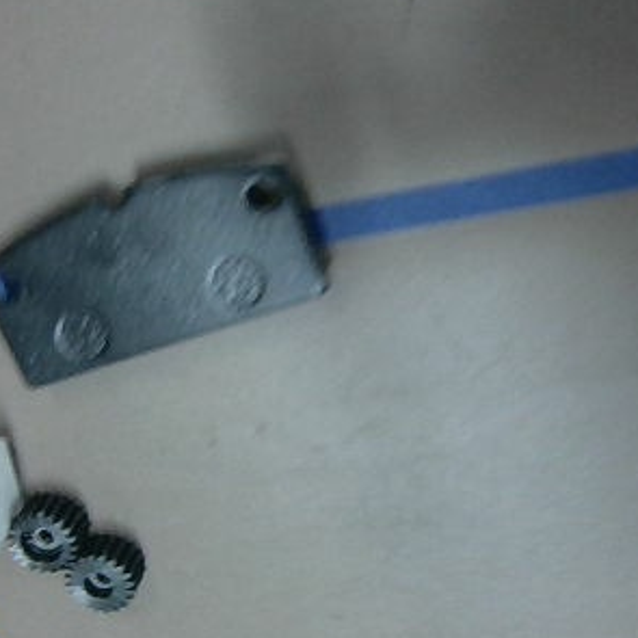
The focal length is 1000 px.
To fit around the gear at x=48, y=533, the fingers should spread 2 centimetres.
